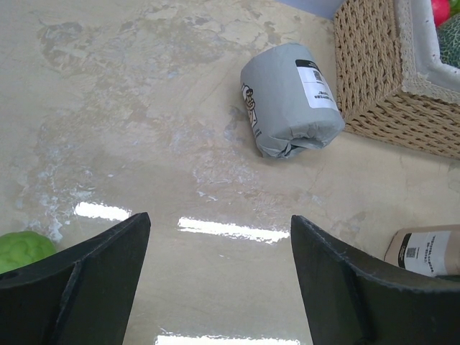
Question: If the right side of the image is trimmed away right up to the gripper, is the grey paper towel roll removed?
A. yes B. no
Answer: A

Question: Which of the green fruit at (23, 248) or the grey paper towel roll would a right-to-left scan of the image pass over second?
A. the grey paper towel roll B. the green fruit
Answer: B

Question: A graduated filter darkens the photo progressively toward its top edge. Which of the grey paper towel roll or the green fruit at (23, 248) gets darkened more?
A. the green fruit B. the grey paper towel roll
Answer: B

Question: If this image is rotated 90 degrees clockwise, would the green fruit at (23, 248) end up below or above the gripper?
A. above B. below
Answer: A

